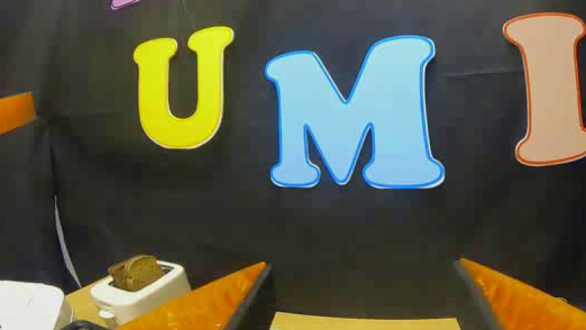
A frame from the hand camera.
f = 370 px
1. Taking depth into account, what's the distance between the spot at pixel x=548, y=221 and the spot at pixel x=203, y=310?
Around 647 millimeters.
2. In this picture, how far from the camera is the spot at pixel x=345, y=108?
Around 651 millimeters.
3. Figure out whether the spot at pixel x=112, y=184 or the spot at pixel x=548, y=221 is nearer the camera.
The spot at pixel x=548, y=221.
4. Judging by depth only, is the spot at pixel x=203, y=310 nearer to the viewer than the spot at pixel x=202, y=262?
Yes.
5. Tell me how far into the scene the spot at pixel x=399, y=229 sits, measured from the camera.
Around 649 millimeters.
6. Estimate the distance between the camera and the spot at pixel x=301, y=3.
Around 672 millimeters.
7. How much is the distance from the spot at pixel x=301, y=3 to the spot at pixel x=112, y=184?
Around 749 millimeters.
